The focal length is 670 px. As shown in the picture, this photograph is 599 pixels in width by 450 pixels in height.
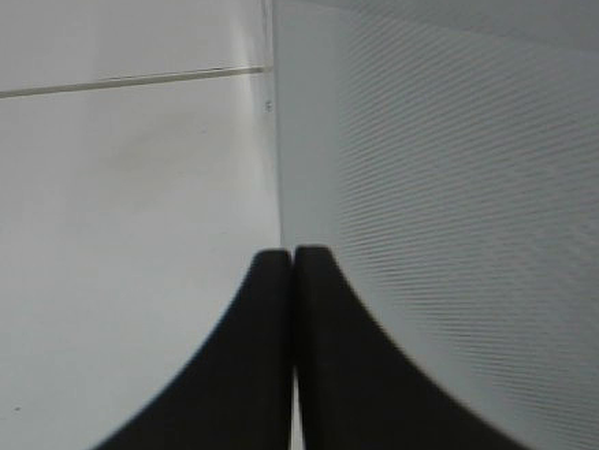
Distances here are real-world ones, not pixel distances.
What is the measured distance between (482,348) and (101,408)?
186 millimetres

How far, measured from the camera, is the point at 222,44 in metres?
0.592

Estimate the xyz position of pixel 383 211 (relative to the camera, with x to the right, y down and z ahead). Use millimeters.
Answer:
(34, -6, 275)

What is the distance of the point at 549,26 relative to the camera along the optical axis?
171mm

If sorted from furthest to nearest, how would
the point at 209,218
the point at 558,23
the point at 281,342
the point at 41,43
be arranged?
the point at 41,43
the point at 209,218
the point at 558,23
the point at 281,342

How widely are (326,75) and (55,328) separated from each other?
0.697 feet

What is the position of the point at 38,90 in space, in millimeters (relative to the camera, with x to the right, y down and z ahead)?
(-215, -111, 550)

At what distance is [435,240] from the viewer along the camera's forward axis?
25.4cm

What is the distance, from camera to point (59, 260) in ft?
1.344

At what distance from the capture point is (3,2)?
675mm

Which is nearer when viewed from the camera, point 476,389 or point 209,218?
point 476,389

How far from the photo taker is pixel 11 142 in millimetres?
500

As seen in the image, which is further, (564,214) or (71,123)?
(71,123)

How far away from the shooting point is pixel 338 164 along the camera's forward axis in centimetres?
28.9

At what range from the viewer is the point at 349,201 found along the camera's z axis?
295 mm

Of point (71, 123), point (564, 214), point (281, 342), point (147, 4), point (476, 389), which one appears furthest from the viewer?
point (147, 4)

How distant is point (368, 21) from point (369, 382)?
6.92 inches

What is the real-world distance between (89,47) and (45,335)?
32.1cm

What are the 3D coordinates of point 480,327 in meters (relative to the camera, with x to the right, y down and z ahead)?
(0.067, 0.037, 0.255)

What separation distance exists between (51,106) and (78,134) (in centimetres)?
5.1

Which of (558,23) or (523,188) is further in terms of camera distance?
(523,188)

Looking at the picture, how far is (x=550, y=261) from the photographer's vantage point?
0.209 m

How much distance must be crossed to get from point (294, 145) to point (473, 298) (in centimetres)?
11.1
